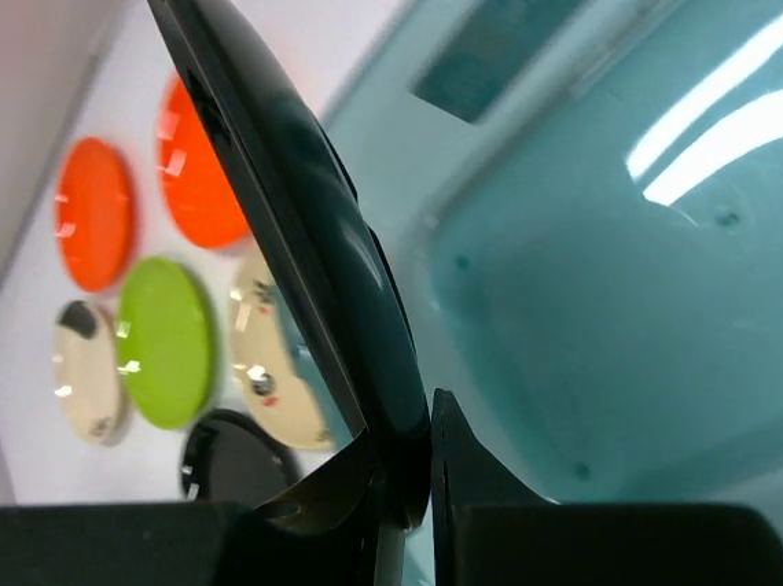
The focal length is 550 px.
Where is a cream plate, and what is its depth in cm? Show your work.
Location: (279, 398)
Edge pixels: (235, 279), (297, 448)
Span in pixels = √((297 - 235)² + (448 - 279)²) = 180 px
Real span ≈ 13.8 cm
Depth = focal length × real span / span in pixels = 550 × 13.8 / 180 = 42.2 cm
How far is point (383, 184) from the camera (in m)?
0.275
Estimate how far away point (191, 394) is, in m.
0.454
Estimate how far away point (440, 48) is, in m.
0.217
